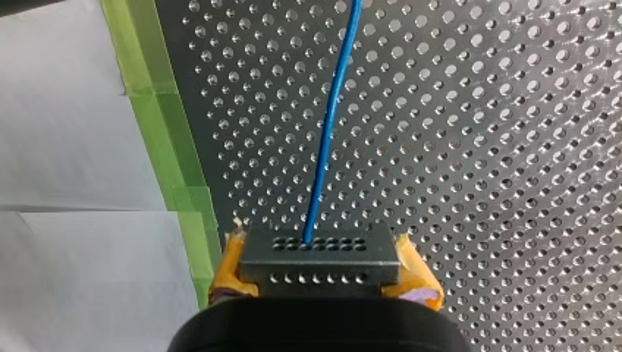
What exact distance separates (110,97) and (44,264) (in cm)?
24.6

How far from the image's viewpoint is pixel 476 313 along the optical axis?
43.5cm

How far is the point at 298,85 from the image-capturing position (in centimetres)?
37.6

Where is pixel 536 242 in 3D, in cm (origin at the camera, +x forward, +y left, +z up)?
(39.4, -19.8, -4.8)

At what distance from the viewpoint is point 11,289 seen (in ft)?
1.838

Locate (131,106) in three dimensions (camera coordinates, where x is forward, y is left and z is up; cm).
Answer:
(41.3, 16.9, 7.6)

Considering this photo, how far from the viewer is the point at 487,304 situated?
428mm

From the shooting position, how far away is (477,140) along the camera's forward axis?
370 mm

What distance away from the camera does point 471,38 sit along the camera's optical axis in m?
0.337

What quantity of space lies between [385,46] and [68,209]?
1.230 ft

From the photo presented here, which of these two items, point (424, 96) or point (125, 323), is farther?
point (125, 323)

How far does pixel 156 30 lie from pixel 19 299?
0.416 metres

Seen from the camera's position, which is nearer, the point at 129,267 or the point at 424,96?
the point at 424,96

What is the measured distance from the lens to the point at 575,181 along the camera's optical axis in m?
0.366

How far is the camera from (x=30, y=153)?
462 mm

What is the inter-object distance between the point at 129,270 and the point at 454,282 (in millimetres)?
353

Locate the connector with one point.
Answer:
(319,257)

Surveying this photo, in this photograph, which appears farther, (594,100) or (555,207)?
(555,207)
